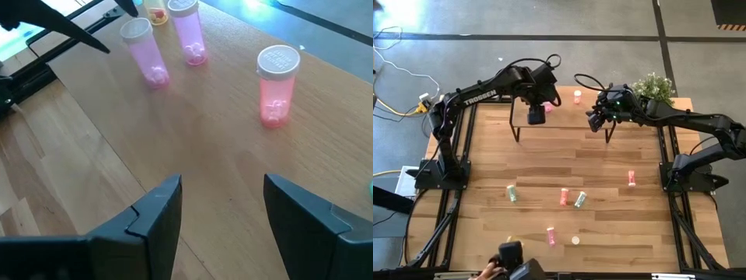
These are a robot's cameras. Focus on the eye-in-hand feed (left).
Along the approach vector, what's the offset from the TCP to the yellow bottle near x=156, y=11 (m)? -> 0.241
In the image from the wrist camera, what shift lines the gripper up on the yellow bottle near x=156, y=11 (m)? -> left: 0.068, up: 0.094
